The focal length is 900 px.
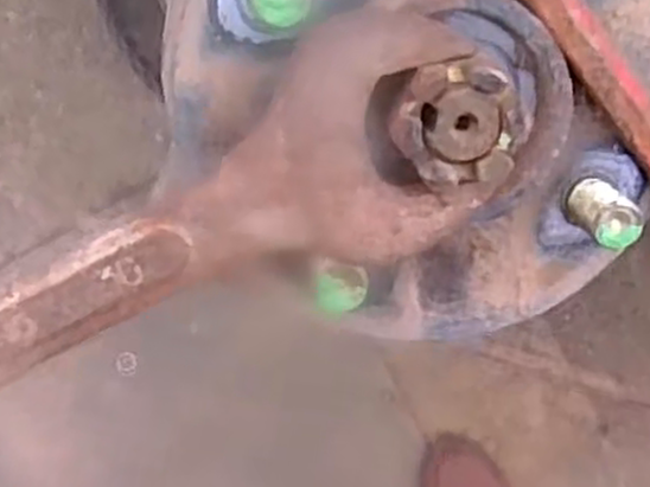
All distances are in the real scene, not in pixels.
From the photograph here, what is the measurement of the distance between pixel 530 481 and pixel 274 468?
28.5cm

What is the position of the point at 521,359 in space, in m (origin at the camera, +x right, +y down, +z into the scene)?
(0.222, 0.130, 1.014)

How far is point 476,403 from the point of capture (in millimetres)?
1013

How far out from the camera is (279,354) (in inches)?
39.20

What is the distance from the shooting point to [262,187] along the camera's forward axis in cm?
20.8

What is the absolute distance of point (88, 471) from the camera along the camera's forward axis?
3.280 ft

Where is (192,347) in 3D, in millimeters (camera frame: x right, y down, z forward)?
(-140, 111, 989)

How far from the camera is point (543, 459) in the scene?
1015mm

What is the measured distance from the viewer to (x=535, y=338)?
101.3cm

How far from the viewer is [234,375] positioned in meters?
0.992

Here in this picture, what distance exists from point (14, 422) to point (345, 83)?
879 millimetres

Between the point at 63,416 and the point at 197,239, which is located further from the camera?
the point at 63,416

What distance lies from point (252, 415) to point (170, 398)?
3.53 inches

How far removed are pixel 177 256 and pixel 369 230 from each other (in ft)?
0.148

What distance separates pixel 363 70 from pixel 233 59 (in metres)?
0.040

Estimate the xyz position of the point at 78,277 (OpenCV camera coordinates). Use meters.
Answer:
(-0.055, 0.007, 0.210)

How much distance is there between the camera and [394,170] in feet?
0.691

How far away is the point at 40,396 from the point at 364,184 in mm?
854

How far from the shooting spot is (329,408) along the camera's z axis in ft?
3.288
